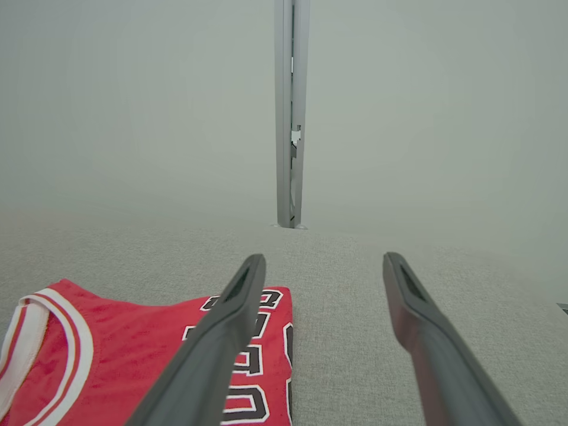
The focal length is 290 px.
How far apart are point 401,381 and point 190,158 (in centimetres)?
70.1

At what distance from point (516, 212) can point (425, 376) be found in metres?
0.805

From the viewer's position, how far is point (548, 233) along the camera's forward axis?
0.658 m

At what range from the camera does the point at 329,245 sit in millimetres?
433

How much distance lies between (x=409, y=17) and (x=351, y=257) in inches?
20.56

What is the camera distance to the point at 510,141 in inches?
23.62

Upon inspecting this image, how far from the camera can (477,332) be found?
27.7 cm

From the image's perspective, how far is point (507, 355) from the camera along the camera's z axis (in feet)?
0.826

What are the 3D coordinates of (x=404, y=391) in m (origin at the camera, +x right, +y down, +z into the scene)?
(0.098, 0.145, 0.225)

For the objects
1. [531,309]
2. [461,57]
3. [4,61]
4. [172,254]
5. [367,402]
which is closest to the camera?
[367,402]

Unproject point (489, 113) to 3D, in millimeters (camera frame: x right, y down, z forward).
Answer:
(455, -221, 593)

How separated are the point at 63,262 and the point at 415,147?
2.251 feet

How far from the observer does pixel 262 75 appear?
2.210 ft

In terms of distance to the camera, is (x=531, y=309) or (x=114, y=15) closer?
(x=531, y=309)

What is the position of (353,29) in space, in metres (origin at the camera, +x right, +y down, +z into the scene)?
(0.148, -0.393, 0.603)

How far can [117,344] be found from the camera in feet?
0.805

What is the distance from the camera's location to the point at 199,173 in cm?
79.3

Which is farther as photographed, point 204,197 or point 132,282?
point 204,197

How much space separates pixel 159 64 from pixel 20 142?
47.0 centimetres

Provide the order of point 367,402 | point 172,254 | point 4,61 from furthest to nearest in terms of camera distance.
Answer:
point 4,61 → point 172,254 → point 367,402

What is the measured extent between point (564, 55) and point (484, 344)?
641mm

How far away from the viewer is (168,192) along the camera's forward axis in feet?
2.720

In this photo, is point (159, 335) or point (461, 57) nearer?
point (159, 335)
